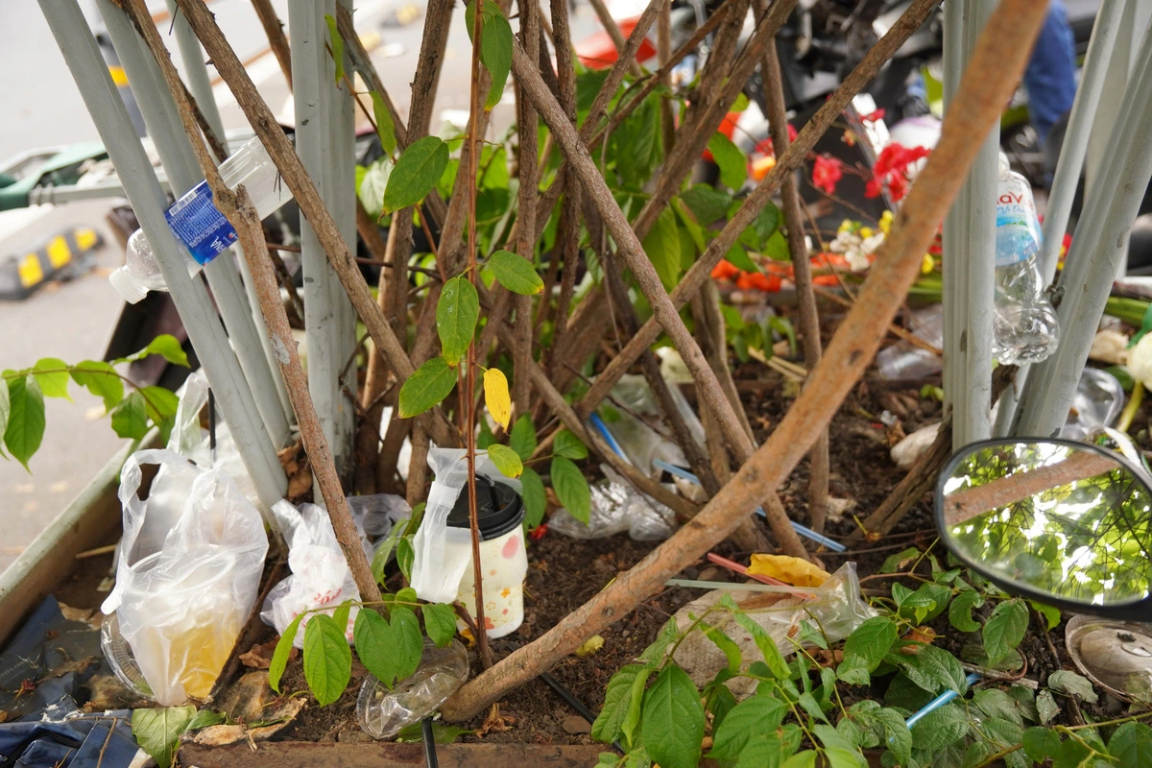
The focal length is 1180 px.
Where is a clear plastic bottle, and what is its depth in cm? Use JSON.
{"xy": [1020, 278], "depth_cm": 113.0}
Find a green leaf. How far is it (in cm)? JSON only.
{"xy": [495, 56], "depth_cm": 85.0}
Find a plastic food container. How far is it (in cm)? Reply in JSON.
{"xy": [493, 555], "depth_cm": 108.0}
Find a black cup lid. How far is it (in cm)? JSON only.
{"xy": [490, 509], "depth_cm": 107.4}
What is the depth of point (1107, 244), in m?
1.005
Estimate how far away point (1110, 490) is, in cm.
91.3
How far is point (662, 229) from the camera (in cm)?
117.8
